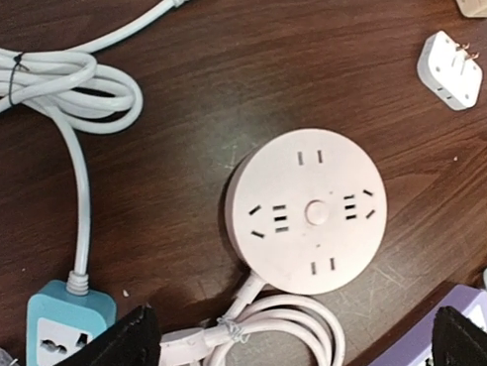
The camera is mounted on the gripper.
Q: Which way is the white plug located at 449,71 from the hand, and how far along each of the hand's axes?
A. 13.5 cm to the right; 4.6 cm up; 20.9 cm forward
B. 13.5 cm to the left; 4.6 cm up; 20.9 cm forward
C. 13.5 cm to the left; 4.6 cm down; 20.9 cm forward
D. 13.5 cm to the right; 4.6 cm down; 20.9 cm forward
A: A
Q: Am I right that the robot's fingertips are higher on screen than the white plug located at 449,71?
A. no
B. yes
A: A
